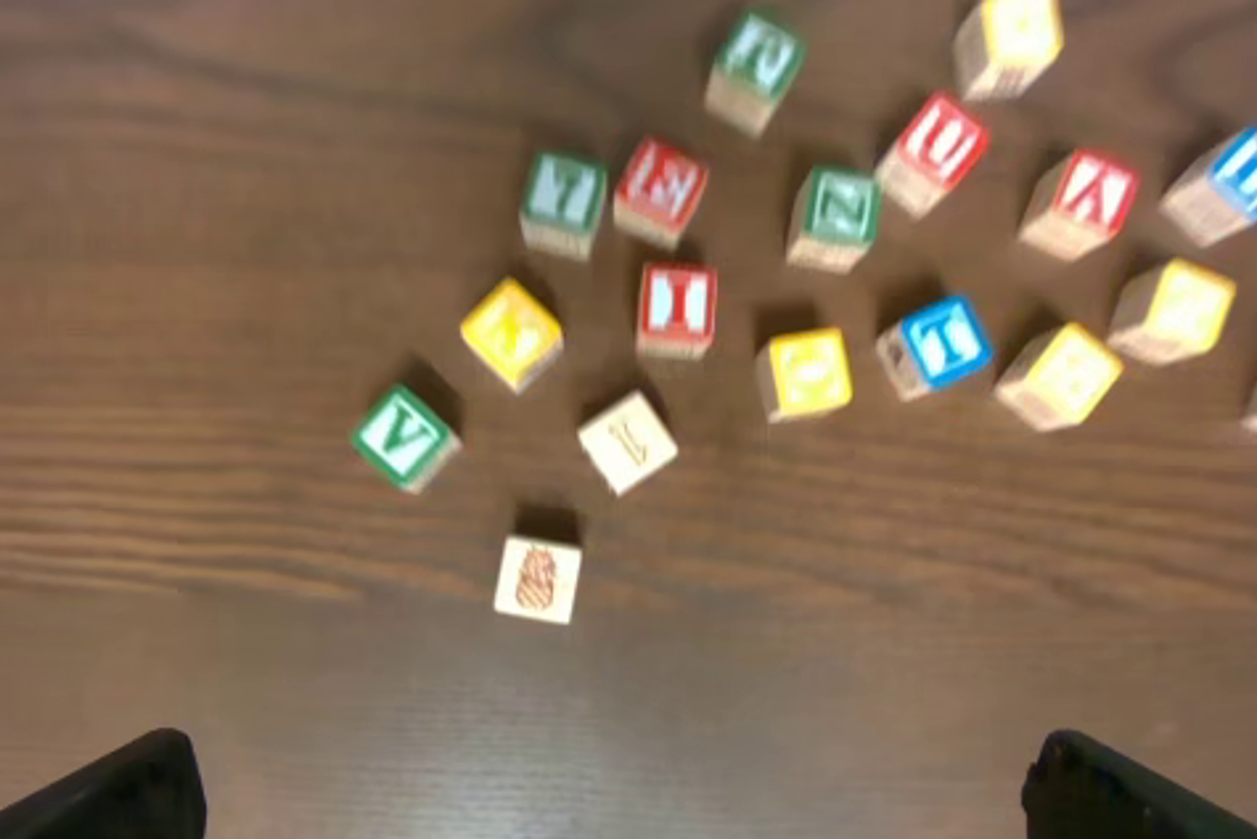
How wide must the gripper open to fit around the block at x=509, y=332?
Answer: approximately 0.036 meters
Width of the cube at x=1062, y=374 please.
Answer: approximately 0.035 meters
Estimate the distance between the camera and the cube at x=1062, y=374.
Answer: approximately 0.352 meters
